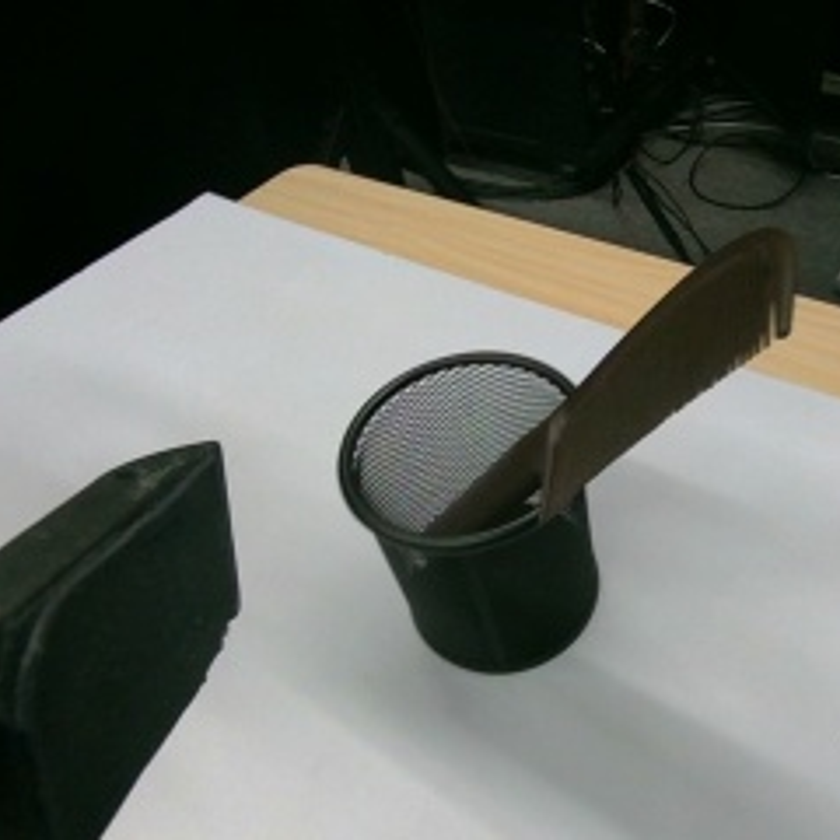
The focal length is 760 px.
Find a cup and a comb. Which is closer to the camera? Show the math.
Cup: pixel (502, 582), depth ≈ 26.2 cm
Comb: pixel (722, 313), depth ≈ 18.7 cm
Depths: 18.7 < 26.2
Closer: comb
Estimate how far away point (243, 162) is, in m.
1.493
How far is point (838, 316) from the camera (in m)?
0.463
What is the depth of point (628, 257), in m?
0.529
